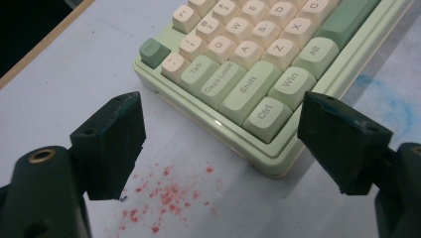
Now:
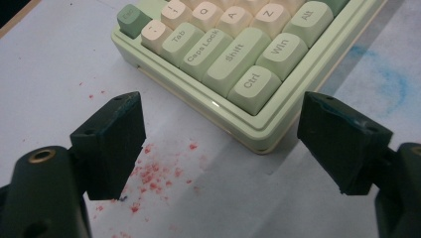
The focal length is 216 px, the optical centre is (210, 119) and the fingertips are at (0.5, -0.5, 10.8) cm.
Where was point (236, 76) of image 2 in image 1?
[250, 106]
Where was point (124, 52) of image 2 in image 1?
[144, 79]
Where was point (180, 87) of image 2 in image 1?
[197, 115]
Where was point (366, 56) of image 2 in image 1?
[372, 84]
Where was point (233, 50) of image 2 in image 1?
[247, 82]
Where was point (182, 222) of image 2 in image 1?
out of view
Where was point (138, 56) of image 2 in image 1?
[157, 84]
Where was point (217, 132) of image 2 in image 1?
[233, 157]
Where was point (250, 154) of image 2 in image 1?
[265, 178]
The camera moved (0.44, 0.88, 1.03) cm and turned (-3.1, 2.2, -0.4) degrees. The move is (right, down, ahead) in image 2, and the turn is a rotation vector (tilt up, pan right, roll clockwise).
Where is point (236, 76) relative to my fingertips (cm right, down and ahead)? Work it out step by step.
Same point in image 1: (250, 106)
Lens distortion: small
Without the rotation = (250, 106) rotated by (3.1, -2.2, 0.4) degrees = (242, 95)
Parallax in y = 95 − 76 = 19 px
Pixels from centre = 95 − 119 = -24 px
Depth = (focal length × move down − pixels from centre × move ahead) / parallax = (216 × 0.88 − (-24) × 1.03) / 19 = (190.08 − (-24.72)) / 19 = 214.8 / 19 = 11.3 cm
Right of the camera = (x − centre x) × depth / focal length = (236 − 210) × 11.3 / 216 = 1.4 cm
Down from the camera = (y − centre y) × depth / focal length = (76 − 119) × 11.3 / 216 = -2.2 cm
From the fingertips = (right, down, depth) − fingertips = (1.4, -2.2, 11.3) − (0.5, -0.5, 10.8) = (0.9, -1.7, 0.5) cm
Between the fingers? maybe
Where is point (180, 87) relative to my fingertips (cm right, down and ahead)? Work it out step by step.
Same point in image 1: (197, 115)
Lens distortion: small
Without the rotation = (197, 115) rotated by (3.1, -2.2, 0.4) degrees = (189, 103)
Parallax in y = 103 − 87 = 16 px
Pixels from centre = 103 − 119 = -16 px
Depth = (focal length × move down − pixels from centre × move ahead) / parallax = (216 × 0.88 − (-16) × 1.03) / 16 = (190.08 − (-16.48)) / 16 = 206.56 / 16 = 12.9 cm
Right of the camera = (x − centre x) × depth / focal length = (180 − 210) × 12.9 / 216 = -1.8 cm
Down from the camera = (y − centre y) × depth / focal length = (87 − 119) × 12.9 / 216 = -1.9 cm
From the fingertips = (right, down, depth) − fingertips = (-1.8, -1.9, 12.9) − (0.5, -0.5, 10.8) = (-2.3, -1.4, 2.1) cm
Between the fingers? no
